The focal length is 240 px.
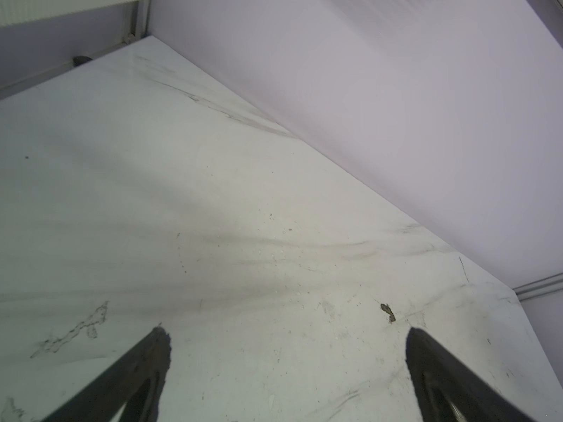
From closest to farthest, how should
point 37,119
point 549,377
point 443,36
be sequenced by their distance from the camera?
point 37,119, point 443,36, point 549,377

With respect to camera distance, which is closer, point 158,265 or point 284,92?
point 158,265

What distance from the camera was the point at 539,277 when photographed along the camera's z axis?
670 millimetres

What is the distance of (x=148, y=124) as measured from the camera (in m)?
0.319

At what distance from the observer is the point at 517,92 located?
1.278 ft

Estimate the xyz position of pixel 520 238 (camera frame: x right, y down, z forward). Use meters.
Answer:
(0.620, 0.067, 0.591)

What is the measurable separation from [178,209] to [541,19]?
56.2cm

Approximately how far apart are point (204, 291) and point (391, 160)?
1.508 feet

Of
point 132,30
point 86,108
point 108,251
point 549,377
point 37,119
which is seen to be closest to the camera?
point 108,251

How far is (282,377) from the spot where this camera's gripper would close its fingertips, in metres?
0.182

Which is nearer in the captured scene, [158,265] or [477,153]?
[158,265]

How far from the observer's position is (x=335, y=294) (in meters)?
0.332

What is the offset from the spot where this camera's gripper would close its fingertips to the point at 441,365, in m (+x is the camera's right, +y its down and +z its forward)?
(0.047, -0.004, -0.021)

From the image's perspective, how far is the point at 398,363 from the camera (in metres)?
0.327

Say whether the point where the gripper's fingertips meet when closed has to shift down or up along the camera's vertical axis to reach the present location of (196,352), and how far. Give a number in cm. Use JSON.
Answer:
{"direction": "down", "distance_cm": 6.8}

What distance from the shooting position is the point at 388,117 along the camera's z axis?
46.1 centimetres

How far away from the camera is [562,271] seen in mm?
637

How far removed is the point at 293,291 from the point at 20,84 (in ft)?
1.223

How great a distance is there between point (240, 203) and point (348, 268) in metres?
0.193

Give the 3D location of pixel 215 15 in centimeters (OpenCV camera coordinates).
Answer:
(-11.3, -32.0, 41.5)

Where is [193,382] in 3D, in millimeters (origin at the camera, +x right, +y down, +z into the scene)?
(-74, 135, 205)

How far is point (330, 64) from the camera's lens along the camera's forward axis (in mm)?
427

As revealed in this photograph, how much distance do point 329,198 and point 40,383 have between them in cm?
40.0

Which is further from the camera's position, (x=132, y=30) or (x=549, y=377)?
(x=549, y=377)

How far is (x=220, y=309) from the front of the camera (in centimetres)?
24.6

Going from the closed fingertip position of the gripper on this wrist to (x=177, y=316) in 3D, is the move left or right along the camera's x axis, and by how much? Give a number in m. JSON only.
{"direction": "left", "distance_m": 0.098}

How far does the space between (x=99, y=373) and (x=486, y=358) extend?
60.7 cm
